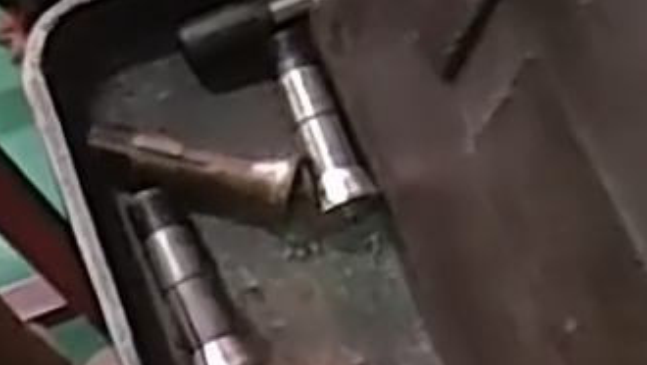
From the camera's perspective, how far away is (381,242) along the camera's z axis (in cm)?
50.0

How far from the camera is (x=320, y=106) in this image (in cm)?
50.8

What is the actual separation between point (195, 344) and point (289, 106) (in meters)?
0.095

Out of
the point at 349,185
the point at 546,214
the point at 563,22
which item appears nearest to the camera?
the point at 563,22

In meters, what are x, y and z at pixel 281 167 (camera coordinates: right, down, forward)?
(-0.015, -0.005, 0.487)

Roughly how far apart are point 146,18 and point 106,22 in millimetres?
15

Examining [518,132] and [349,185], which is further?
[349,185]

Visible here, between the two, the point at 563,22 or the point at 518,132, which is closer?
the point at 563,22

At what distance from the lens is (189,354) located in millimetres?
484

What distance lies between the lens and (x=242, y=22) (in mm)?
509

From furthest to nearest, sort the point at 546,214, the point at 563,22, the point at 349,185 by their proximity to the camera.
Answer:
the point at 349,185
the point at 546,214
the point at 563,22

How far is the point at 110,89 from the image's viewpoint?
0.519 metres

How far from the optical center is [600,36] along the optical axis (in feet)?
0.999

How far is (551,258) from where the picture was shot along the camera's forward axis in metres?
0.357

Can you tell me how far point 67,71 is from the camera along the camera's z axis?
0.509m

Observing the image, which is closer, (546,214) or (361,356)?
(546,214)

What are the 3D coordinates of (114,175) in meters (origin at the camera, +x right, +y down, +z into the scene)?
(-0.074, -0.002, 0.495)

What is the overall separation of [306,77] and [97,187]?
85 mm

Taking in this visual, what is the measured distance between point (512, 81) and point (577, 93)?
29 mm

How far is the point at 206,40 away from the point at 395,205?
0.303 feet

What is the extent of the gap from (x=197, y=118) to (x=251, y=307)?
75mm

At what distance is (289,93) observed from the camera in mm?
508

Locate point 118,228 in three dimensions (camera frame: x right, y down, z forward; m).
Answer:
(-0.072, 0.016, 0.496)
